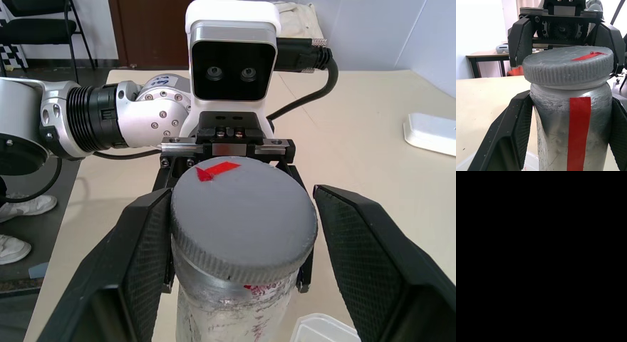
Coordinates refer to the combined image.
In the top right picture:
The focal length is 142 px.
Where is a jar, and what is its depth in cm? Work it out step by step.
Location: (570, 142)
Edges: (534, 108), (611, 108)
Apparent size = 611 - 534 = 77 px
Physical size ≈ 4.3 cm
Depth = focal length · physical size / apparent size = 142 · 4.3 / 77 = 7.9 cm
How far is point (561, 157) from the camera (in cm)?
7.9
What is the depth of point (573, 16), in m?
0.137
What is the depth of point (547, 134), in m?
0.078
